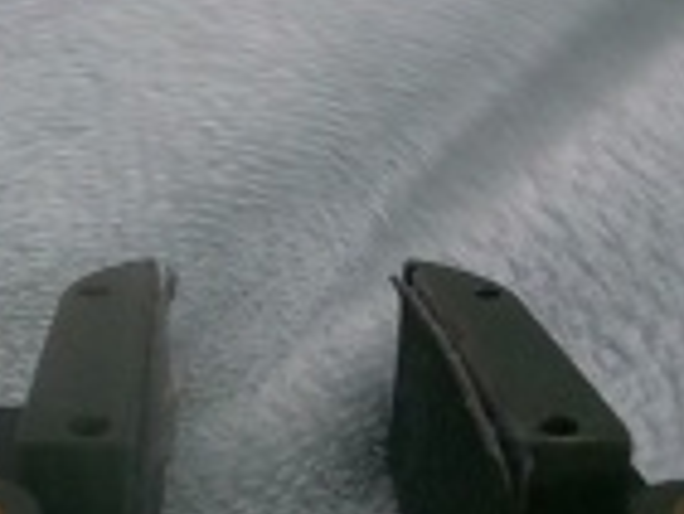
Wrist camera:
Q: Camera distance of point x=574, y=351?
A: 5.5 inches.
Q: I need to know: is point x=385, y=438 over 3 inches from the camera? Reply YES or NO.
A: YES.
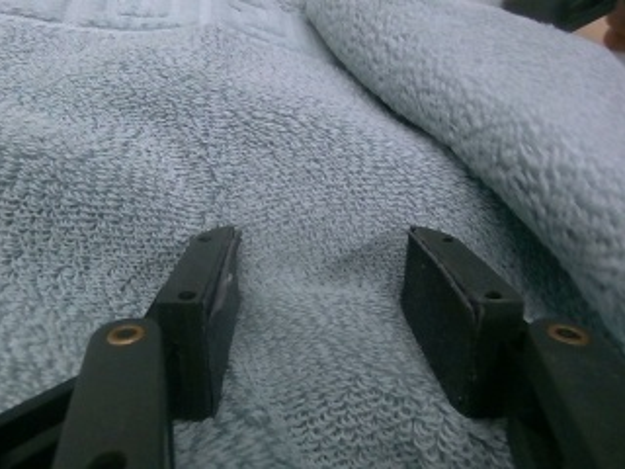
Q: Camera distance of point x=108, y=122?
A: 4.7 inches.
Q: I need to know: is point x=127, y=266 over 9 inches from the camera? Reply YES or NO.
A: NO.
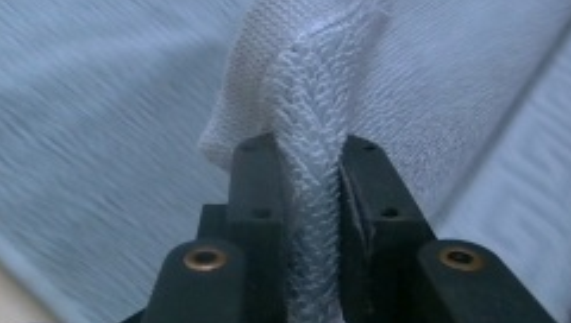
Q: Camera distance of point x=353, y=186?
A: 3.5 inches.
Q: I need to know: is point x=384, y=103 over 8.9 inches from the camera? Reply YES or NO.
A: NO.
